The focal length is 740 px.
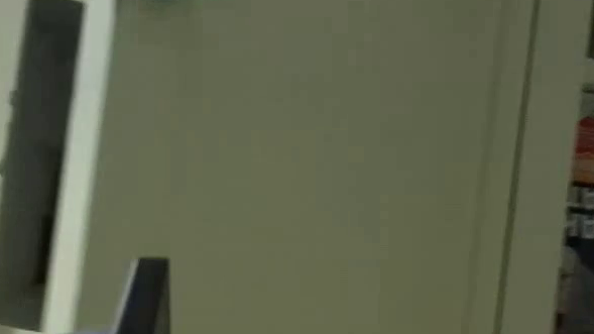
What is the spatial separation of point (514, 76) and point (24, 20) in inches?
15.10

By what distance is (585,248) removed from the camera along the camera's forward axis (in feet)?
2.152

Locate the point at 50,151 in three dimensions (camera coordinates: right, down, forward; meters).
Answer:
(-0.220, -0.014, 0.644)

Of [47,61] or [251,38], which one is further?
[47,61]

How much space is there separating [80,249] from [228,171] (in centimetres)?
9.6

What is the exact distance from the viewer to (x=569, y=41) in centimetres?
61.9

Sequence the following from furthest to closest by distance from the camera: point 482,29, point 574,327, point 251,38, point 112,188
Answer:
point 482,29 → point 251,38 → point 112,188 → point 574,327

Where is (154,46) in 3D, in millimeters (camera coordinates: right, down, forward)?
(-62, -52, 319)

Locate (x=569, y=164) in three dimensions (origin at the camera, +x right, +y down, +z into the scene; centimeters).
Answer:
(21.5, -0.1, 61.5)

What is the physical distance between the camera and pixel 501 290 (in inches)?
23.63

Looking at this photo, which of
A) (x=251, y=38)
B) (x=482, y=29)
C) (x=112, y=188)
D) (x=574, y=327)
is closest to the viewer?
(x=574, y=327)

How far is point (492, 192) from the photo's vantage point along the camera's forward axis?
59.3 centimetres

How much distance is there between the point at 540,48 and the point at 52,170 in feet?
1.395

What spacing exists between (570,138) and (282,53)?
0.318 meters

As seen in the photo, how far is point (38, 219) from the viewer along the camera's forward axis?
63.5 cm

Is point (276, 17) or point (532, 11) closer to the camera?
point (276, 17)

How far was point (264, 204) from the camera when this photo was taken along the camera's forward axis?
39.1 centimetres

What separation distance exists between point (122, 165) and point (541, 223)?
404 mm

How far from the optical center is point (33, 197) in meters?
0.621

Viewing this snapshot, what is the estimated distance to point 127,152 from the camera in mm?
310

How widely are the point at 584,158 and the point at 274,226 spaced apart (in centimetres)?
36.6

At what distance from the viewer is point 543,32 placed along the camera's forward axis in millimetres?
616

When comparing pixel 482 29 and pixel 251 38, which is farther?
pixel 482 29
